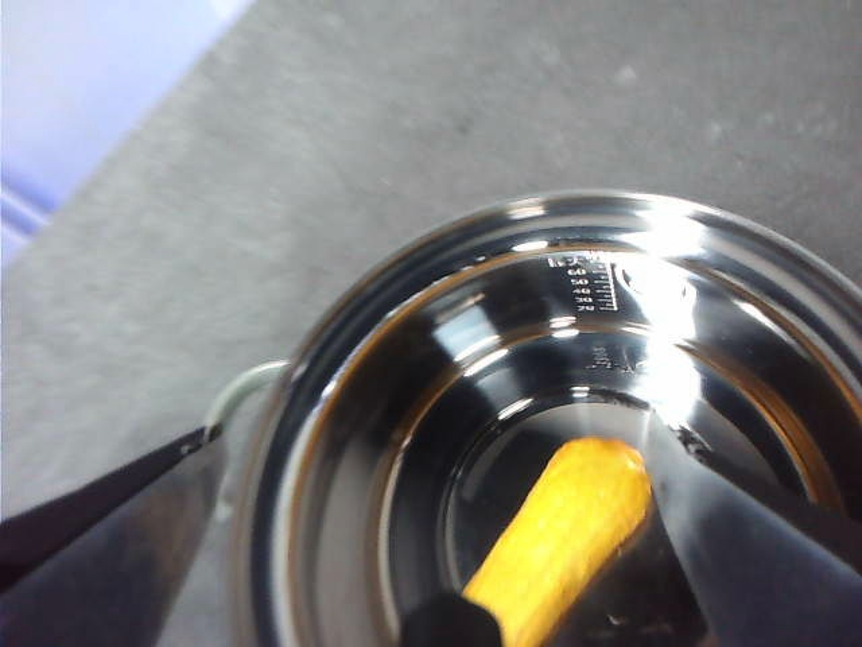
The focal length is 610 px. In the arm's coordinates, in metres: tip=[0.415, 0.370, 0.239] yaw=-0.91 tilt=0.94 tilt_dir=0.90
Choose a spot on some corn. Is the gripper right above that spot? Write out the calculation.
Corn: pixel (571, 534)
Where the gripper would land: (534, 545)
Gap right in the picture: about 0.014 m
Gap up in the picture: about 0.003 m
Picture right, in the arm's axes = (cos(yaw), sin(yaw)) = (cos(-0.91), sin(-0.91)) = (0.614, -0.790)
Picture up, in the arm's axes = (-sin(yaw), cos(yaw)) = (0.790, 0.614)
Move = gap right * picture right + gap up * picture up = 0.014 * (0.614, -0.790) + 0.003 * (0.790, 0.614) = (0.011, -0.009) m
New position = tip + move = (0.415, 0.370) + (0.011, -0.009) = (0.426, 0.361) m
Distance to move = sqrt(0.011^2 + (-0.009)^2) = 0.014 m
Lined up (within 0.02 m)? 0.014 < 0.02, so yes
